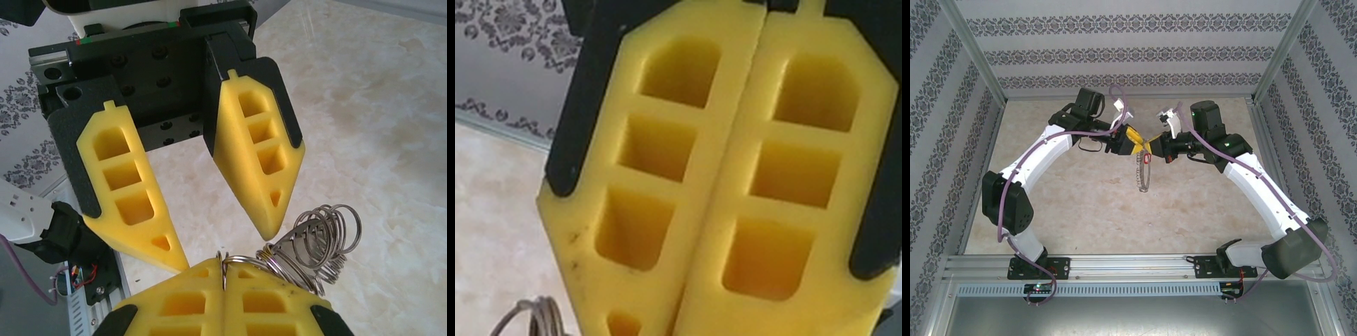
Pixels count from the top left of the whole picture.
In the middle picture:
Is point (534,2) nearer the camera than point (753,317) is? no
Let me know the depth of point (796,273). Round it. Use a full sentence. Point (796,273) appears at a camera distance of 10 centimeters.
What's the depth to point (822,316)? Round it. Use a full sentence. The camera is separated from point (822,316) by 9 centimeters.
Can you tell if point (593,24) is closer to the camera than point (527,141)? yes
Give the depth of point (882,38) relative to the camera. Round it. Use a full sentence. The range from the camera to point (882,38) is 10 centimeters.
